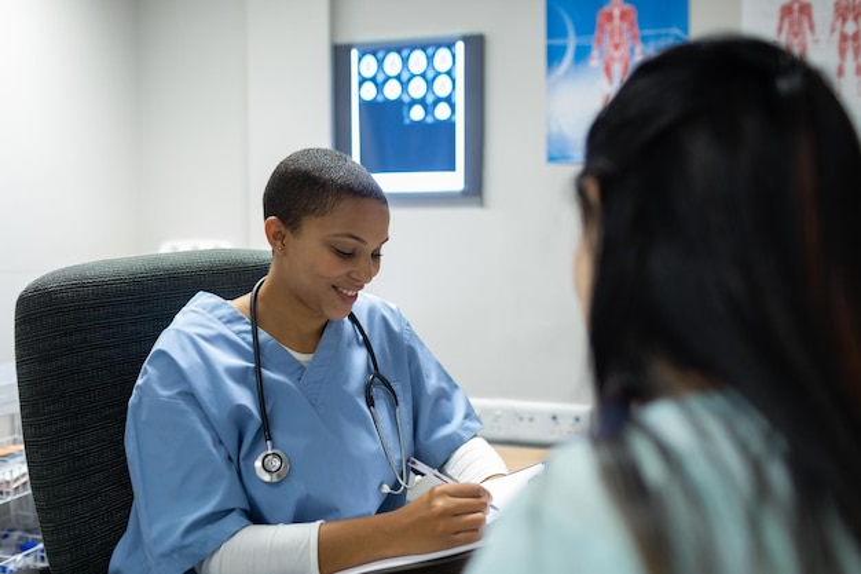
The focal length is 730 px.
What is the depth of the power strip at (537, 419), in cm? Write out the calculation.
Edge pixels: (470, 402), (590, 410)
Actual span: about 34.3 cm
Span in pixels = sqrt((590 - 470)^2 + (410 - 402)^2) = 120 px
Distance = focal length * actual span / span in pixels = 730 * 34.3 / 120 = 208.7 cm
